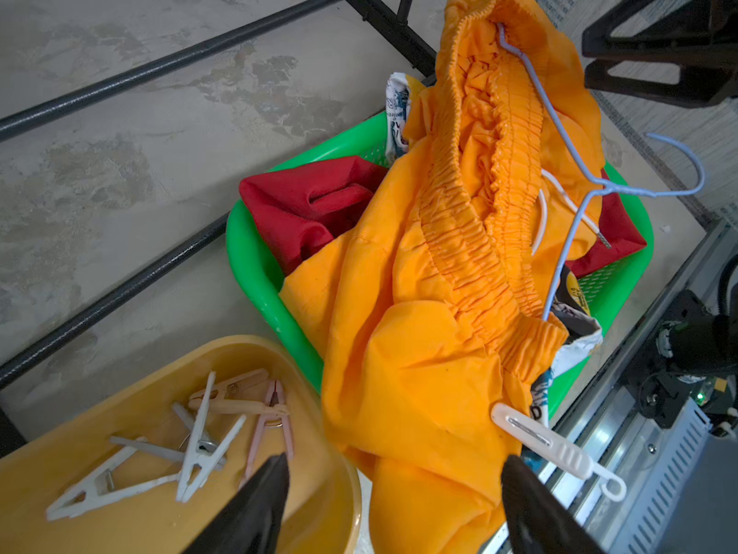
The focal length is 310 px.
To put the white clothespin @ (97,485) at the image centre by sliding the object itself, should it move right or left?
right
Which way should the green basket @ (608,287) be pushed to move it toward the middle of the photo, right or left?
left
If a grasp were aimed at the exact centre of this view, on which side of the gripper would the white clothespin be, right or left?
left
